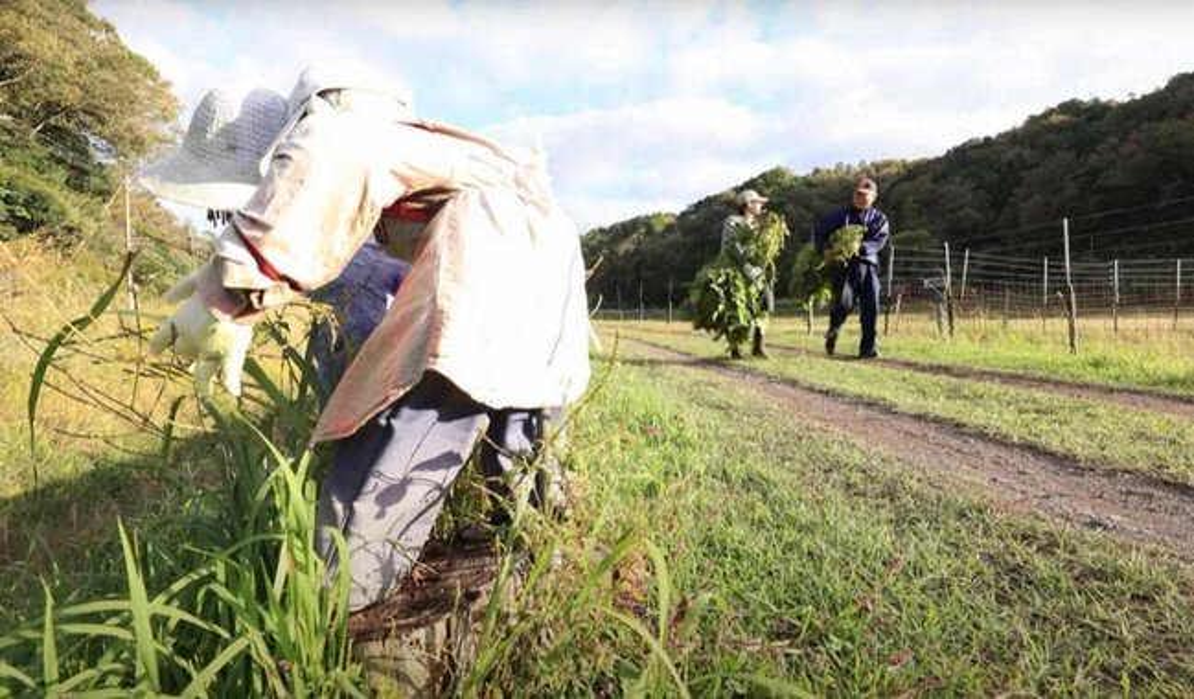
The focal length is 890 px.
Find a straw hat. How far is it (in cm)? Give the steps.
Location: (219, 149)
Edge pixels: (170, 199), (275, 92)
Size in pixels = sqrt((275 - 170)^2 + (199 - 92)^2) = 150 px
Real size ≈ 30.1 cm
Distance = focal length * real size / size in pixels = 890 * 30.1 / 150 = 178.6 cm
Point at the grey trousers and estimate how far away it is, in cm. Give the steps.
Location: (411, 479)
Edge pixels: (328, 578), (482, 405)
Size in pixels = sqrt((482 - 328)^2 + (578 - 405)^2) = 232 px
Real size ≈ 40.5 cm
Distance = focal length * real size / size in pixels = 890 * 40.5 / 232 = 155.4 cm
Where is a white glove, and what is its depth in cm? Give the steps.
Location: (203, 339)
Edge pixels: (168, 291), (240, 394)
Size in pixels = sqrt((240 - 168)^2 + (394 - 291)^2) = 126 px
Real size ≈ 20.8 cm
Distance = focal length * real size / size in pixels = 890 * 20.8 / 126 = 146.9 cm
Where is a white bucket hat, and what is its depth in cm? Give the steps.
Location: (339, 81)
Edge pixels: (262, 155), (401, 85)
Size in pixels = sqrt((401 - 262)^2 + (155 - 85)^2) = 156 px
Real size ≈ 30.0 cm
Distance = focal length * real size / size in pixels = 890 * 30.0 / 156 = 171.2 cm
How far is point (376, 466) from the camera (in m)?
1.526
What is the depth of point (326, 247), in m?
1.488
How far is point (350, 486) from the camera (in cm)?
153.5
